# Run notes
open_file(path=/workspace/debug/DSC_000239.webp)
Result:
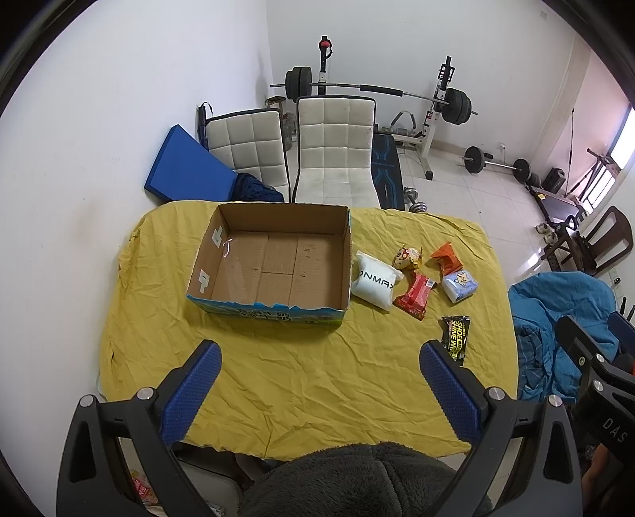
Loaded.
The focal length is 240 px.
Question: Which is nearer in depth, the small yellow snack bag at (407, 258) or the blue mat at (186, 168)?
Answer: the small yellow snack bag

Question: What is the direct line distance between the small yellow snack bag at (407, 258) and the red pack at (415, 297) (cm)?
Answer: about 10.0 cm

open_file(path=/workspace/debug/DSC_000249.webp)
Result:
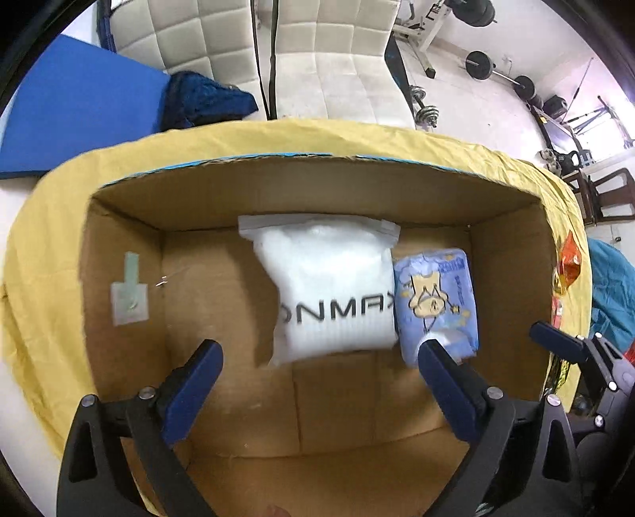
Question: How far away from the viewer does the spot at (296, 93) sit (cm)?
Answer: about 59.9 cm

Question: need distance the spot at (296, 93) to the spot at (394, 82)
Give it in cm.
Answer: about 35.8 cm

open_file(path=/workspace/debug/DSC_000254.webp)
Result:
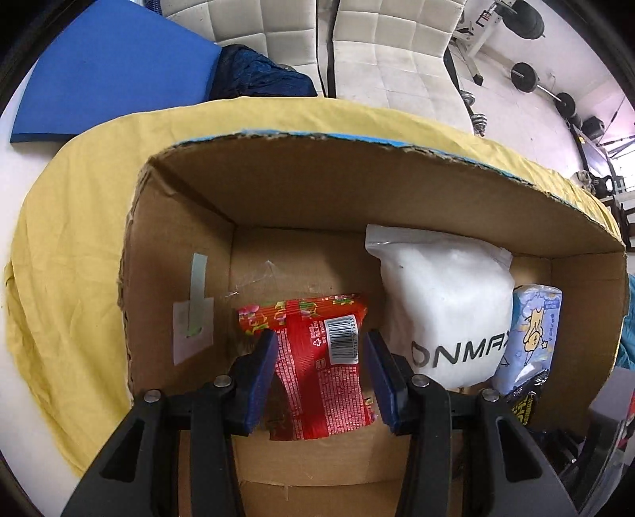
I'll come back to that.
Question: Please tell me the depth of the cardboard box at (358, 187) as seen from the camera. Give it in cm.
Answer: about 9.8 cm

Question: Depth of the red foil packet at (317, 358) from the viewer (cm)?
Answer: about 13.4 cm

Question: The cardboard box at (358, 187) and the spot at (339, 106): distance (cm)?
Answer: about 14.7 cm

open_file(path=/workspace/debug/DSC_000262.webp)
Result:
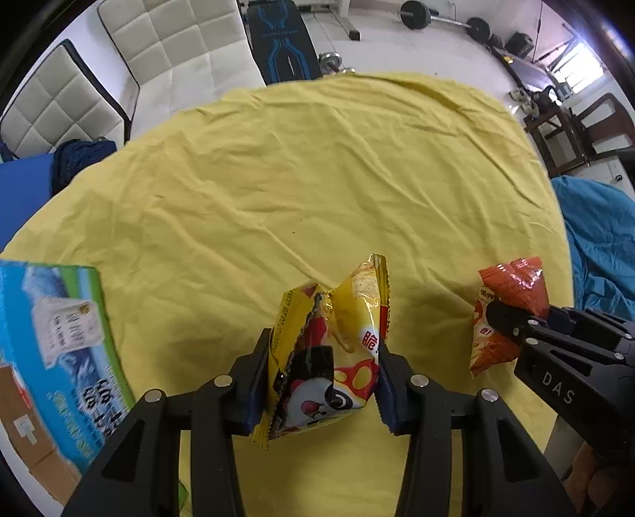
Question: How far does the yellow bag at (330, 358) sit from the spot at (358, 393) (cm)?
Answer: about 1.7 cm

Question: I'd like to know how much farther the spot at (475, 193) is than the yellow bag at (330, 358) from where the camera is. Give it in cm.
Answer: about 12.7 cm

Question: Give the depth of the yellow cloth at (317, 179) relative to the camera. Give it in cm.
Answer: about 20.0 cm

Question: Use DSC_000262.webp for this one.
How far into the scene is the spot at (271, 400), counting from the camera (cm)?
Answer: about 8.1 cm

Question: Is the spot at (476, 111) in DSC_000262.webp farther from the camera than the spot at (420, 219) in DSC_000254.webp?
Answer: yes

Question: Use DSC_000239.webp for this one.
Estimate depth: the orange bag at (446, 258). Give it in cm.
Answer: about 57.6 cm

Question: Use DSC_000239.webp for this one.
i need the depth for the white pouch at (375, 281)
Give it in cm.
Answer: about 52.8 cm

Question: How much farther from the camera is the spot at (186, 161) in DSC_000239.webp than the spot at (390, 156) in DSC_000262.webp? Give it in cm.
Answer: 56.7 cm

